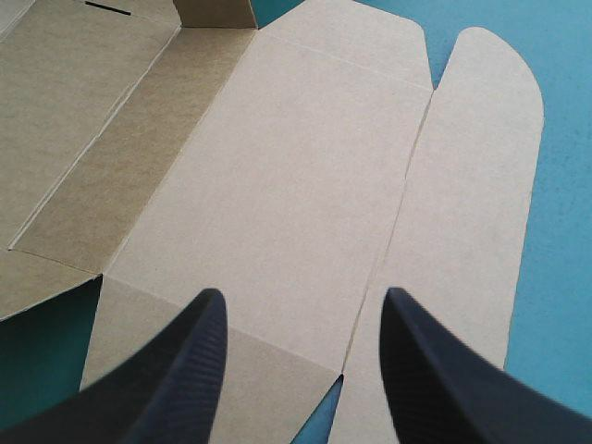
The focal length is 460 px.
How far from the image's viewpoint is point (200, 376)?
0.096m

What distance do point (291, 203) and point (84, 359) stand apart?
187mm

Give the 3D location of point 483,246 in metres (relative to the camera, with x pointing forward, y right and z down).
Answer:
(0.357, 0.146, 0.036)

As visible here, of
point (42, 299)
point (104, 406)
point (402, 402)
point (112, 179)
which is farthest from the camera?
point (112, 179)

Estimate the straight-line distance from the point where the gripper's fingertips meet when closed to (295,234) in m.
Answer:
0.238

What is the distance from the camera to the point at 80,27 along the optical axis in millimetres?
497

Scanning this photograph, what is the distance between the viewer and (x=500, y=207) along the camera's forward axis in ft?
1.230

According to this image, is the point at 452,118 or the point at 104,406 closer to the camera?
the point at 104,406

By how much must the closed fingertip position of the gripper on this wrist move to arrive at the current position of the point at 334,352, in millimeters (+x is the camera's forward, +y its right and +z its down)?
(192, 26, 72)

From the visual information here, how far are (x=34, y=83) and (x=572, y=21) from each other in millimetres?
556

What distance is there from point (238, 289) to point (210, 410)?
0.234 metres

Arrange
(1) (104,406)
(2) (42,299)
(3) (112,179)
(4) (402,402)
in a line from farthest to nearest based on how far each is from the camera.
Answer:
(3) (112,179), (2) (42,299), (4) (402,402), (1) (104,406)

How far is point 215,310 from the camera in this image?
10.6 cm

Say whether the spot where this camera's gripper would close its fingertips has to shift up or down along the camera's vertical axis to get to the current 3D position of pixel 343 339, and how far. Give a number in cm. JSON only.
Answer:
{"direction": "down", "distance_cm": 6.5}

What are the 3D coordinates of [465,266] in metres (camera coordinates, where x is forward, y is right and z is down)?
(0.349, 0.130, 0.050)

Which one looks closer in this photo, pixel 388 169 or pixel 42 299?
pixel 42 299

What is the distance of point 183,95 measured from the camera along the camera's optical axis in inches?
17.28

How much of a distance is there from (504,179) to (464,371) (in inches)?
13.57

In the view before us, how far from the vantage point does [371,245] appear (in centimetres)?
35.6

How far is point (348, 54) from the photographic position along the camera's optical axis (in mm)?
468

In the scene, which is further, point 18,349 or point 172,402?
point 18,349

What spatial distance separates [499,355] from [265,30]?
373mm

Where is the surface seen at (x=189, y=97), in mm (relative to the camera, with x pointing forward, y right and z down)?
(438, -101, -99)

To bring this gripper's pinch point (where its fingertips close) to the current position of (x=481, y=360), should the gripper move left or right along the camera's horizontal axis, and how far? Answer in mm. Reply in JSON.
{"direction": "right", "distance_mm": 33}

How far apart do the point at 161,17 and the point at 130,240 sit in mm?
273

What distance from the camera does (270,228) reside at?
1.190ft

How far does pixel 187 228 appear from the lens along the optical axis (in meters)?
0.364
